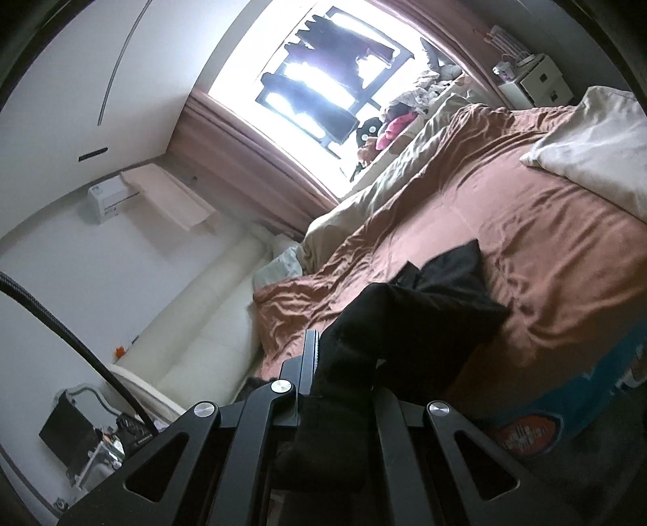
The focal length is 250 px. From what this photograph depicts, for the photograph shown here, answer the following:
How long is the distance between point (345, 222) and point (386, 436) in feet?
5.008

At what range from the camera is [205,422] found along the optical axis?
0.063m

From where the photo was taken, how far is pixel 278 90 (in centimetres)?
194.4

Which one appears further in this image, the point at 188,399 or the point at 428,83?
the point at 428,83

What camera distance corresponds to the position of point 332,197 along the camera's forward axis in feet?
6.789

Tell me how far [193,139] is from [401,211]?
6.359ft

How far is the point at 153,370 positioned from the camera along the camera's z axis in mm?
1042

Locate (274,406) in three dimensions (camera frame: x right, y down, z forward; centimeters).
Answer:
(-1.6, 4.5, 7.9)

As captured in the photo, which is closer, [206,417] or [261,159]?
[206,417]

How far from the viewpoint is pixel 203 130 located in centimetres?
177.6

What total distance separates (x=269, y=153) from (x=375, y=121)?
3.638ft

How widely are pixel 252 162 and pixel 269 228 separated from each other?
62.5 centimetres

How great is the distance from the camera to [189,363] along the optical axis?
3.855ft

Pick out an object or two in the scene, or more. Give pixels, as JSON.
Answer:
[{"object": "bedspread", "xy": [525, 242]}]

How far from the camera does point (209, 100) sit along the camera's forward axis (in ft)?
5.325

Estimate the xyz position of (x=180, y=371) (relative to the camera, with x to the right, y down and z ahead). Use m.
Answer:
(-0.732, 0.505, 1.117)

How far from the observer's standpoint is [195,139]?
6.007ft

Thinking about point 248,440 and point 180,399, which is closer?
point 248,440
